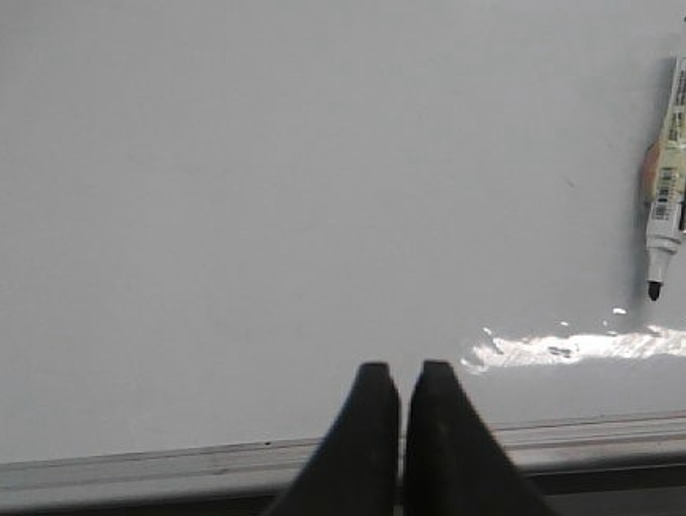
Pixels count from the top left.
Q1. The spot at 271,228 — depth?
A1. 36.1 cm

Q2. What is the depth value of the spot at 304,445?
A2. 33.9 cm

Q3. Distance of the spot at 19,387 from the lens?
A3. 35.8 cm

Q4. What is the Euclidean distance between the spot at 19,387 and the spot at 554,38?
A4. 29.0 cm

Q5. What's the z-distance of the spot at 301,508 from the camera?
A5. 7.8 cm

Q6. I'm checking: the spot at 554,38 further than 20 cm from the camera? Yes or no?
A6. yes

